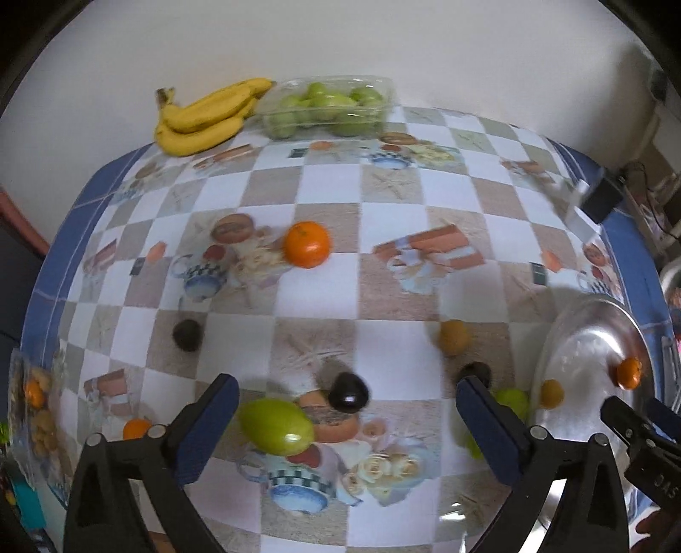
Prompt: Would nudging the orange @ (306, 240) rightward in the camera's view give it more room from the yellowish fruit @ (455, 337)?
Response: no

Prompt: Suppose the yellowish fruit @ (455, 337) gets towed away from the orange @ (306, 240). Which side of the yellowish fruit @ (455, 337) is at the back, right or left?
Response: left

